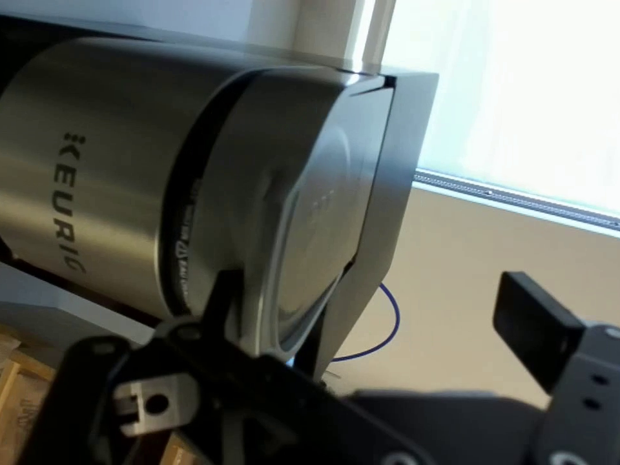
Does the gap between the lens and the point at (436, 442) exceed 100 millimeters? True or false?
False
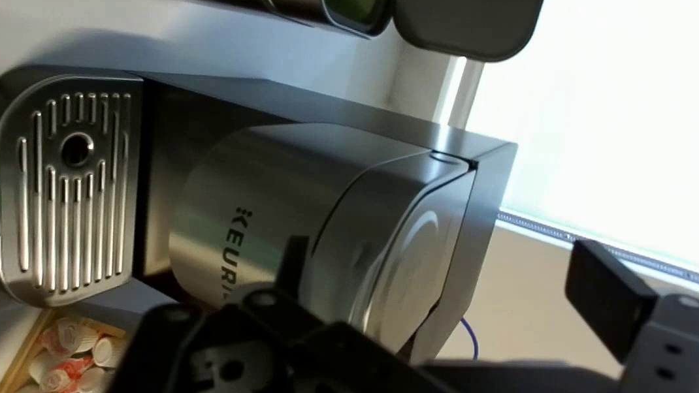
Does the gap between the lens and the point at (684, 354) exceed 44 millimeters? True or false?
True
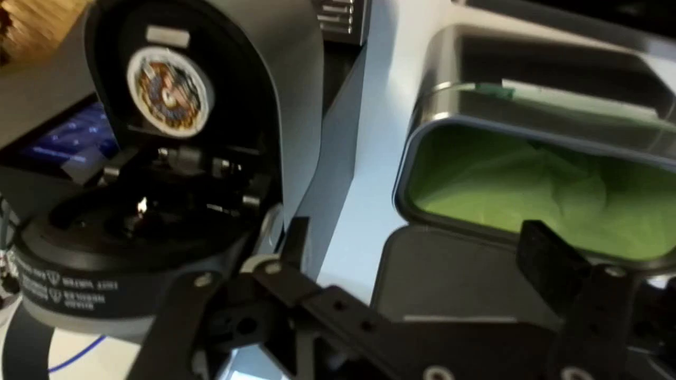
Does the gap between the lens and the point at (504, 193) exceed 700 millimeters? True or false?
False
